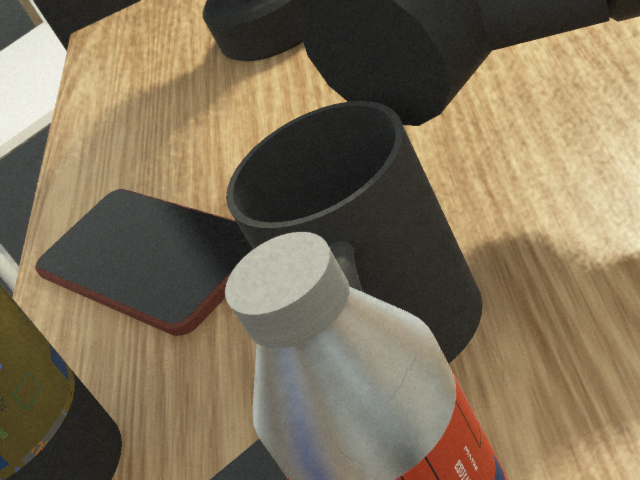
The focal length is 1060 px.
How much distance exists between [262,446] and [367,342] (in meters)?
0.165

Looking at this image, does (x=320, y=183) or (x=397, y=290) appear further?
(x=320, y=183)

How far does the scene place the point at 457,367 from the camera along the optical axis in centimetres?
42.8

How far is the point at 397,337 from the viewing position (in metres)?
0.285

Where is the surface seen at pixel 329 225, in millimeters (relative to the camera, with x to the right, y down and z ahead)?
(3, -5, 381)

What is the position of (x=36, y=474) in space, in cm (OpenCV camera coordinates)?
(-11.6, 9.6, 43.6)

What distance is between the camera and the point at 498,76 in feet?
1.887

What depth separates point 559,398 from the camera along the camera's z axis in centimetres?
39.4

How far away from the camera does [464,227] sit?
492 millimetres

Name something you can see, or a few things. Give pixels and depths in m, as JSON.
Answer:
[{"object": "mug", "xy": [367, 223], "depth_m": 0.385}, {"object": "phone", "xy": [148, 259], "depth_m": 0.570}]

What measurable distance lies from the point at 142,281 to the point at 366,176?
16.1 centimetres

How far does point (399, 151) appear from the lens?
0.390 m

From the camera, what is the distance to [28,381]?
1.404ft

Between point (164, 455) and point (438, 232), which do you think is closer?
point (438, 232)

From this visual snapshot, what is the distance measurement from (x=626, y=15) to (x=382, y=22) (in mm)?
95

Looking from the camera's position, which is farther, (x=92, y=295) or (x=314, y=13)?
(x=92, y=295)

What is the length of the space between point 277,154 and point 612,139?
163 mm

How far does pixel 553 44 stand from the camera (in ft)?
1.890
